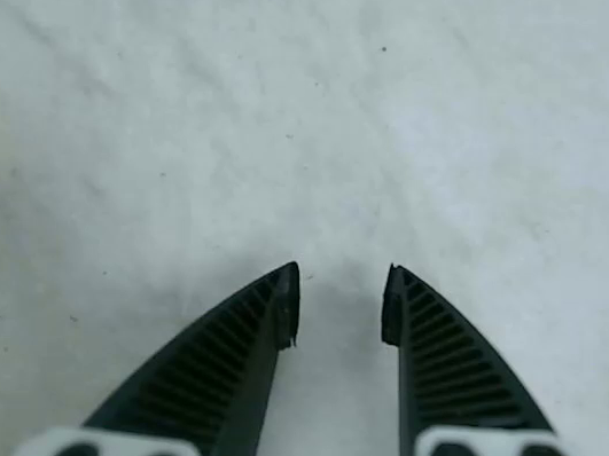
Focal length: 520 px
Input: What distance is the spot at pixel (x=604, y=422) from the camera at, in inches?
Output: 5.4 inches.
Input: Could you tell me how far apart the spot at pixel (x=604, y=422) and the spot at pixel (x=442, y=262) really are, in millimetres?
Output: 59 millimetres.
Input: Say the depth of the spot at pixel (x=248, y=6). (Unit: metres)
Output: 0.150 metres.
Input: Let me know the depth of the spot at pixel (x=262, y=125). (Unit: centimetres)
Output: 14.8 centimetres.
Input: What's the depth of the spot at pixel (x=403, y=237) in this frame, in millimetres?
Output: 144 millimetres.
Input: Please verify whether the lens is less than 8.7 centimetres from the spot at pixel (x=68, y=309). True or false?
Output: False.
